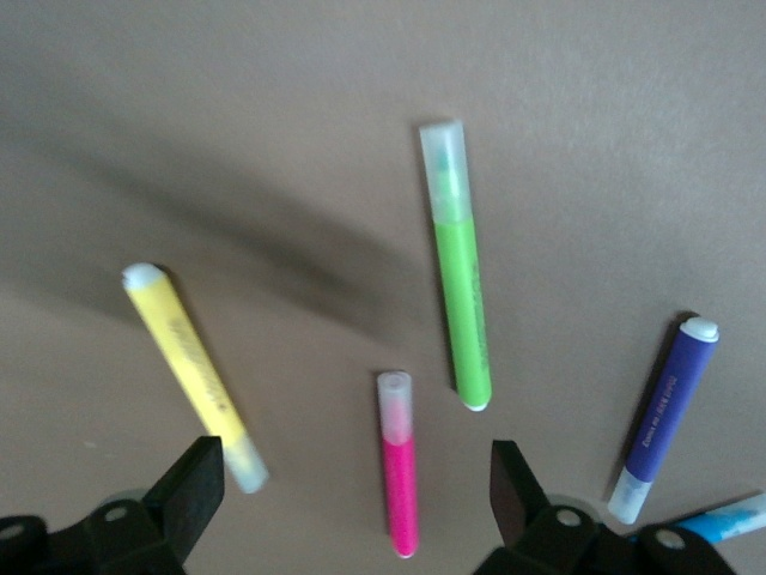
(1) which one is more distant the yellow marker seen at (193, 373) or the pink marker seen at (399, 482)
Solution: The pink marker.
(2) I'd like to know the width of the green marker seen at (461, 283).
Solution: 0.6 inches.
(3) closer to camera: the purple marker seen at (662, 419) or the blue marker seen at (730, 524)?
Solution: The purple marker.
